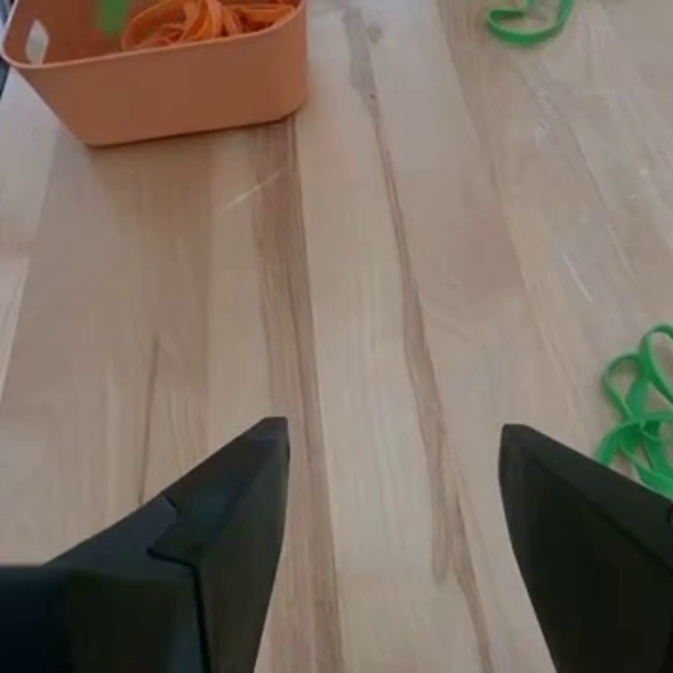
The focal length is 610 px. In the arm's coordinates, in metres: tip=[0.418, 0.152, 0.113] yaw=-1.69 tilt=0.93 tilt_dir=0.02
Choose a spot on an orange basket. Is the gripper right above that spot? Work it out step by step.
Orange basket: at (163, 71)
Going straight down, the gripper lands at: (435, 572)
Offset right in the image ~ -0.110 m
Offset up in the image ~ 0.220 m
Image right, in the arm's axes = (cos(yaw), sin(yaw)) = (cos(-1.69), sin(-1.69)) = (-0.119, -0.993)
Image up, in the arm's axes = (-sin(yaw), cos(yaw)) = (0.993, -0.119)
Move = offset right * image right + offset up * image up = -0.110 * (-0.119, -0.993) + 0.220 * (0.993, -0.119) = (0.232, 0.083) m
Goal = tip + move = (0.418, 0.152) + (0.232, 0.083) = (0.650, 0.235) m
Length of the move = sqrt(0.232**2 + 0.083**2) = 0.246 m
Lined up (within 0.02 m)? 0.246 >= 0.02, so no
